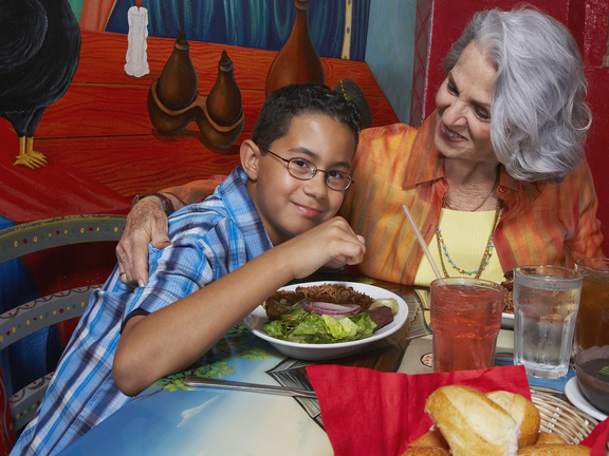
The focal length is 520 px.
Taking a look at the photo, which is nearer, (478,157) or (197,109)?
(478,157)

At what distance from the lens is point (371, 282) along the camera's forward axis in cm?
165

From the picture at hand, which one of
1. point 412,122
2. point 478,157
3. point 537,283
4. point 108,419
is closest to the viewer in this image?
point 108,419

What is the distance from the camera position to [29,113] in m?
1.70

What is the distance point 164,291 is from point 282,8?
183 centimetres

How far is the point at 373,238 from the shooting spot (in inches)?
76.9

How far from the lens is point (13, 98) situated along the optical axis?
166 cm

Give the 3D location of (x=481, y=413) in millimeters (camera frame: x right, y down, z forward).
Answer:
(205, 215, 590)

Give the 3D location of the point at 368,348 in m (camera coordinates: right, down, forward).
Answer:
(0.13, 0.25, 1.05)

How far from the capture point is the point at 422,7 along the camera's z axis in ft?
10.4

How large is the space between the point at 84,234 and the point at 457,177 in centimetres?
131

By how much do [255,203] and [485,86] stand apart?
32.6 inches

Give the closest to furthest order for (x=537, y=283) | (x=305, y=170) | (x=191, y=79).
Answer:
1. (x=537, y=283)
2. (x=305, y=170)
3. (x=191, y=79)

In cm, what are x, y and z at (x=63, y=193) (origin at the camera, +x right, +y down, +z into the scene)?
(-83, -12, 184)

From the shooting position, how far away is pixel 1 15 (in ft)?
5.16

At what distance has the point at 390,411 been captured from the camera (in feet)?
2.30

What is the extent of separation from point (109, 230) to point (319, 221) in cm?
68

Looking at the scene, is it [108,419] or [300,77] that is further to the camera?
[300,77]

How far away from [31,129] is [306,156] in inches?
35.8

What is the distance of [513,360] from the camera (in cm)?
102

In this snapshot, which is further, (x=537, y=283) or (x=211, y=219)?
(x=211, y=219)

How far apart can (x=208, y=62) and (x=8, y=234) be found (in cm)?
115

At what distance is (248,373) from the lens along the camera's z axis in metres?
0.95
